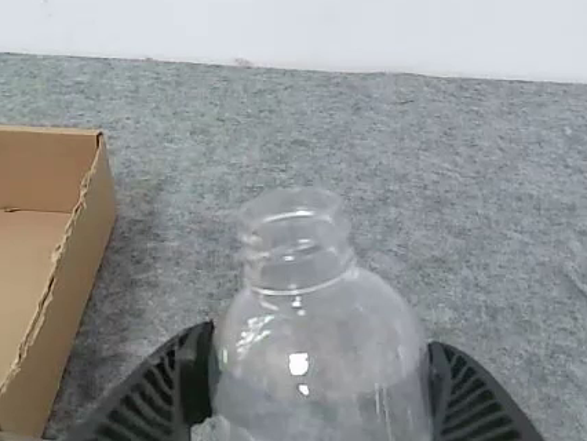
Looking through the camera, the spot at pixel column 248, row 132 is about 15.9 in away.
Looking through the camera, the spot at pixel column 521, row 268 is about 12.7 in away.
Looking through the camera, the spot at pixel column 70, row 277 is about 10.5 in away.
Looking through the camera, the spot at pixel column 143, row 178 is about 14.4 in away.
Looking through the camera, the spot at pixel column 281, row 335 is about 5.0 in away.
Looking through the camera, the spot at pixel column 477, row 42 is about 17.8 in away.
